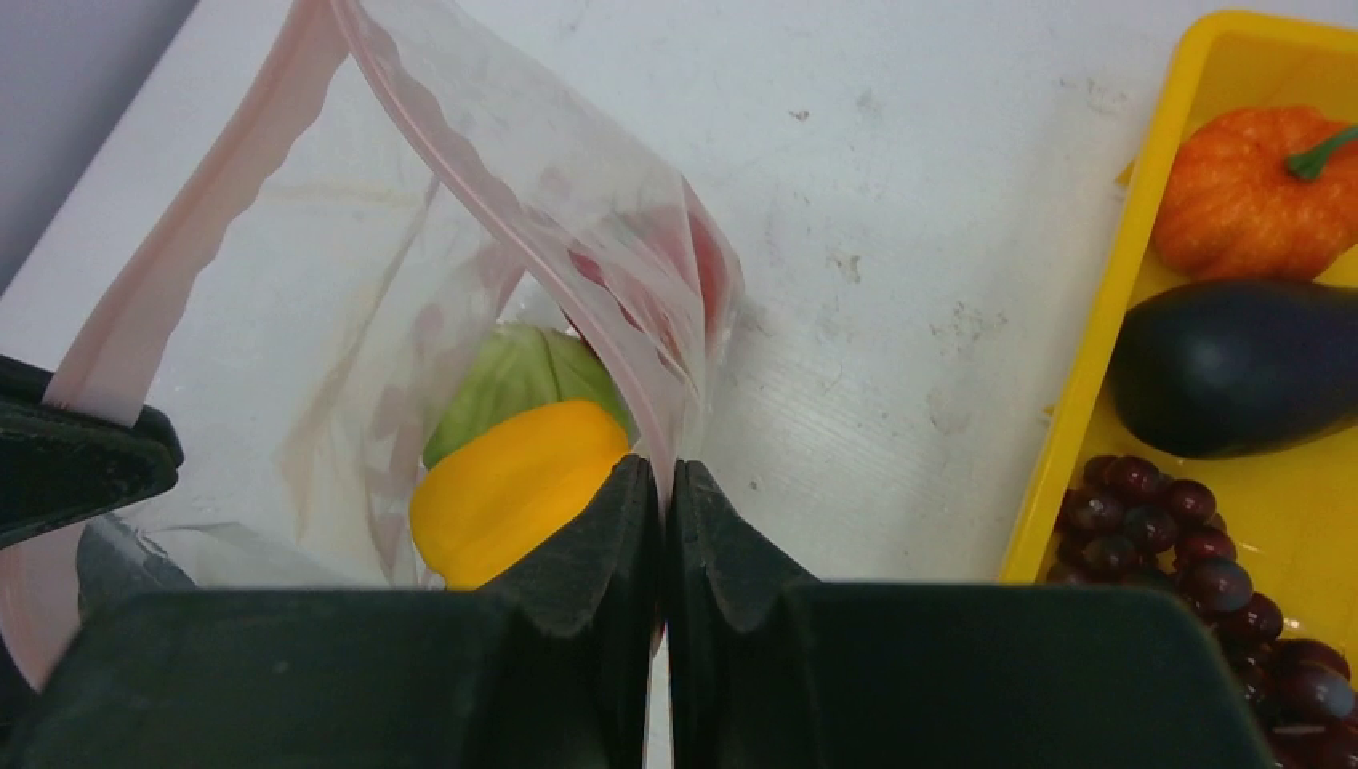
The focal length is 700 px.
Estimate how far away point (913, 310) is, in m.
0.36
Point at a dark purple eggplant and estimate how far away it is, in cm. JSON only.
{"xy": [1232, 369], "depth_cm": 26.5}
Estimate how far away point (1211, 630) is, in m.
0.27
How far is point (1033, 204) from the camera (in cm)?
36.2
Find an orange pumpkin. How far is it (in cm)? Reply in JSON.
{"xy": [1256, 220], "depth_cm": 28.7}
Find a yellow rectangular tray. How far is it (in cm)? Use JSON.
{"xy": [1256, 60], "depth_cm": 30.5}
